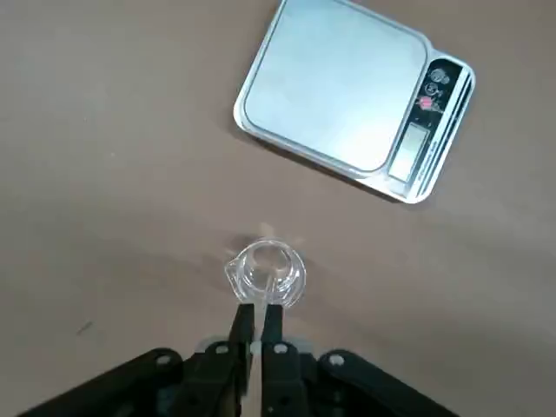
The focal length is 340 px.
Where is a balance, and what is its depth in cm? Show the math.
Position in the image: (350, 90)
Edges: (259, 49), (454, 136)
Size in the image = √((454 − 259)² + (136 − 49)²) = 214 px
Actual size ≈ 20.1 cm
Depth = focal length × actual size / size in the image = 340 × 20.1 / 214 = 31.9 cm
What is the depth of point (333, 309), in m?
0.34
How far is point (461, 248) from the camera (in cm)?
34.5
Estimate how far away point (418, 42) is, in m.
0.31
